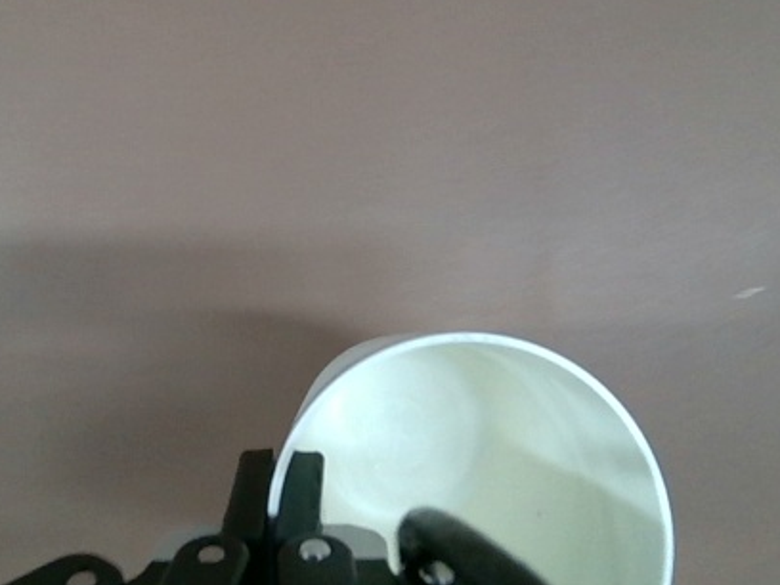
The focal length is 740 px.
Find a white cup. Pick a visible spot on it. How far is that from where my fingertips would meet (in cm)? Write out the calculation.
Where the fingertips would meet: at (278, 490), depth: about 16.4 cm
White cup: at (482, 427), depth: about 20.5 cm
Forward = object depth - fingertip depth = 20.5 - 16.4 = 4.1 cm
Right of the fingertips: about 5.4 cm
Down from the fingertips: about -0.2 cm
Straight-line distance = sqrt(forward^2 + right^2 + down^2) = sqrt(4.1^2 + 5.4^2 + (-0.2)^2) = 6.8 cm
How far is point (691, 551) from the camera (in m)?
0.262
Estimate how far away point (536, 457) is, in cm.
18.5
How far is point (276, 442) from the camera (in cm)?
27.0
